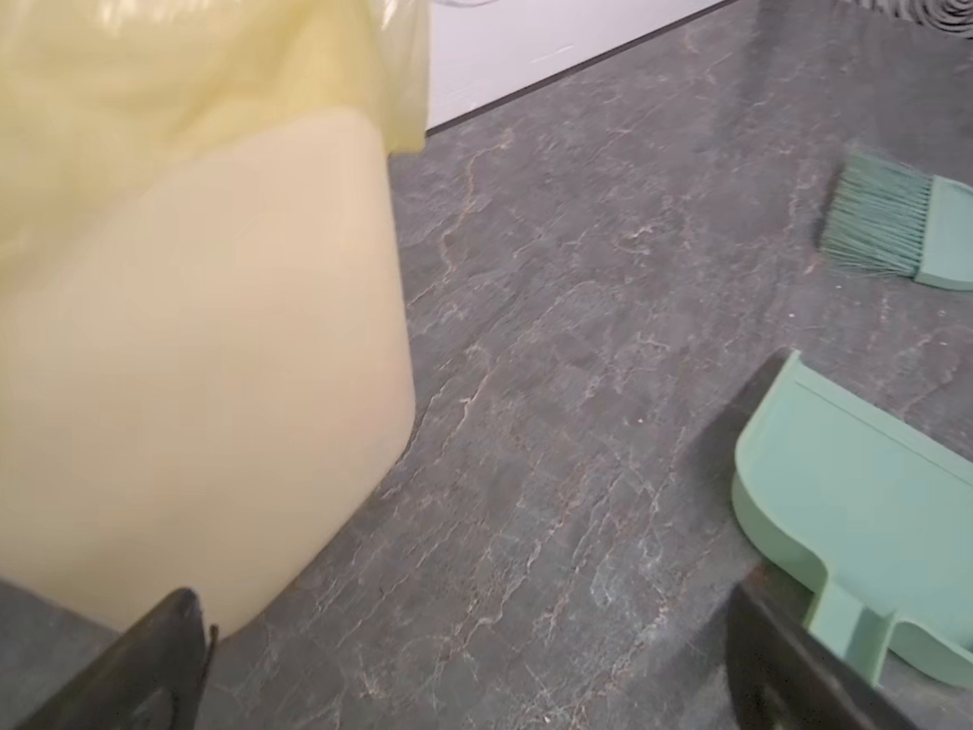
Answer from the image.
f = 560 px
1. How far must you still advance to be level with the mint-green plastic dustpan at pixel column 943, row 566? Round it.
The remaining forward travel before the fingers are even with the mint-green plastic dustpan at pixel column 943, row 566 is 5 in.
2. What left-right shift would put the TCP in line with the mint-green plastic dustpan at pixel column 943, row 566? Round it.
The side-to-side move that centers the gripper on the mint-green plastic dustpan at pixel column 943, row 566 is 9 in to the right.
